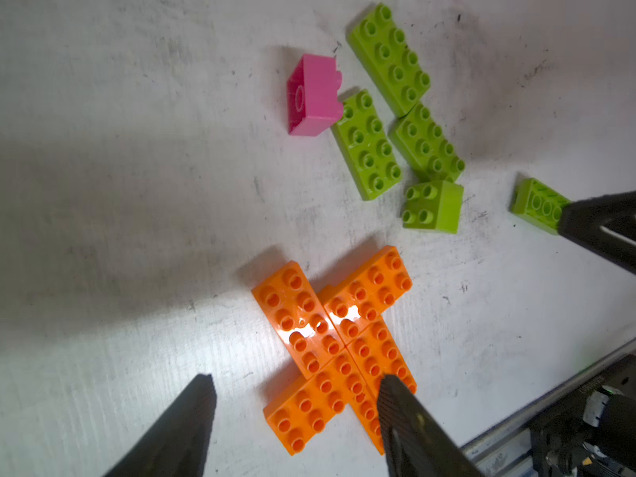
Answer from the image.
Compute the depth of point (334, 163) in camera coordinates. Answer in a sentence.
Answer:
The distance between the lens and point (334, 163) is 7.2 in.
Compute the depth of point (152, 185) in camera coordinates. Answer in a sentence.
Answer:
The distance between the lens and point (152, 185) is 5.5 in.
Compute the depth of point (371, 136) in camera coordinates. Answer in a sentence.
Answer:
The distance between the lens and point (371, 136) is 7.2 in.
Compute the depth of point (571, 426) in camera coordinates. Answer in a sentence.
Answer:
The distance between the lens and point (571, 426) is 11.7 in.
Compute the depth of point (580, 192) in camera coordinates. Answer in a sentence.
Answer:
The distance between the lens and point (580, 192) is 11.8 in.
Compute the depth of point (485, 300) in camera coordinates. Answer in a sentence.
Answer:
The distance between the lens and point (485, 300) is 9.9 in.
